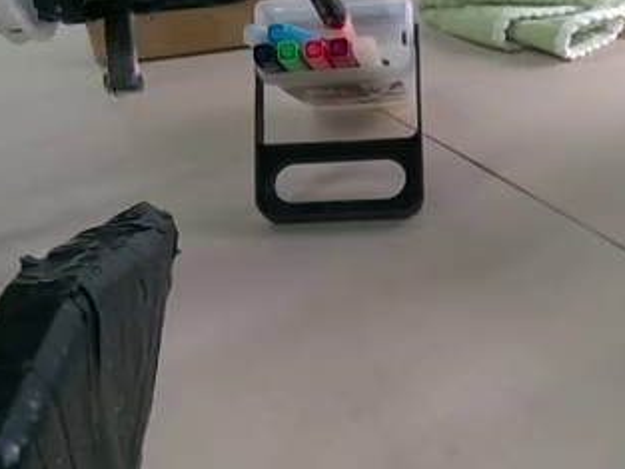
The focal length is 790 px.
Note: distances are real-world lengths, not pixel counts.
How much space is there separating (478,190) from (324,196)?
0.070 m

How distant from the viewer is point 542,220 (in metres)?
0.330

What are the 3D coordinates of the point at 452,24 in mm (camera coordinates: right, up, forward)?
(95, 143, 527)

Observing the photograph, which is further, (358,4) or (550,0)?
(550,0)

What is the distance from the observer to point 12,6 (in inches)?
9.89

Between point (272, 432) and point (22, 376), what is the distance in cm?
19.5

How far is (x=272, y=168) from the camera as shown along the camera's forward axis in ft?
1.094

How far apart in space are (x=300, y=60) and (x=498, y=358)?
141 millimetres

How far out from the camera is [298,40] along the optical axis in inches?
12.29

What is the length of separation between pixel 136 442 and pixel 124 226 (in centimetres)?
2.5

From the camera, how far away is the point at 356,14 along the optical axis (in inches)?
12.64

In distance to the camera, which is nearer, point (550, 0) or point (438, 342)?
point (438, 342)

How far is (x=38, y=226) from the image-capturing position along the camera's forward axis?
0.381m

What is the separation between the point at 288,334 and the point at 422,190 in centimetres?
8.6

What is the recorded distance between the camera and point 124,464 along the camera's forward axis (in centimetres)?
8.2

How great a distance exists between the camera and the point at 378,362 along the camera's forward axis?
27.1cm

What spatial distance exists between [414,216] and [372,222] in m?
0.019

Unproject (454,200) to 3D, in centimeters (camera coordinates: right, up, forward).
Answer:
(6.4, 1.6, 35.4)

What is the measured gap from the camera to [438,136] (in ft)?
1.347

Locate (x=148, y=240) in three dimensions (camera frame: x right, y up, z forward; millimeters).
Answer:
(-19, -1, 95)
